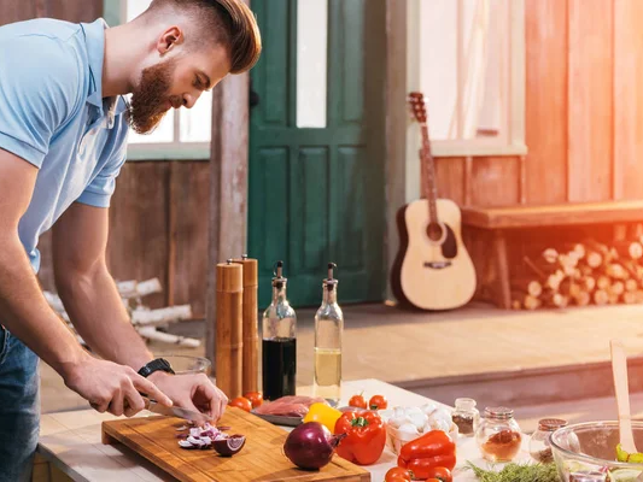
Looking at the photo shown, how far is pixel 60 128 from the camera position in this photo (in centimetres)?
207

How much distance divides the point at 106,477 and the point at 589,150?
5.35 meters

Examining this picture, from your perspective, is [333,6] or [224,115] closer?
[224,115]

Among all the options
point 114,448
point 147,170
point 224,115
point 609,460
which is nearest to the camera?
point 609,460

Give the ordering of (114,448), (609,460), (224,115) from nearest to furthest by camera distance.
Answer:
1. (609,460)
2. (114,448)
3. (224,115)

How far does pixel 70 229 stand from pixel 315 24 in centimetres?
392

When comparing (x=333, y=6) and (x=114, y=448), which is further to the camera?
(x=333, y=6)

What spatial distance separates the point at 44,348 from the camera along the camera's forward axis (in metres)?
1.99

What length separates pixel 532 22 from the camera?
6.75 metres

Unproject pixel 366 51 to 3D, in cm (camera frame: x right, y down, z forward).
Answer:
(24, -104, 636)

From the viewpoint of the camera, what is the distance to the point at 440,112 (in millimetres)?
6568

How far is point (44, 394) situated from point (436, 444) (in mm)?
2786

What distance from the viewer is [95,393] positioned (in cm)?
197

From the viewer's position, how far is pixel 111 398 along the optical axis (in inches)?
77.7

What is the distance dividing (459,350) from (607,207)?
1802mm

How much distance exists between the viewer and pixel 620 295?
6.66 metres

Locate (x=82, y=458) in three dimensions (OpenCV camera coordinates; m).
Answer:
(-0.47, 0.43, 2.32)

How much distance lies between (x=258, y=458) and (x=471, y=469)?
1.39 feet

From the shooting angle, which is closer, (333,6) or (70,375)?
(70,375)

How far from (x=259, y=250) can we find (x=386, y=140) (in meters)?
0.97

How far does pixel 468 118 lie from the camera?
6.67 meters

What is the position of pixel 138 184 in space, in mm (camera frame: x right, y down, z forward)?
(-913, -279, 5818)

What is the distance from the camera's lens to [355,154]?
6.37 meters
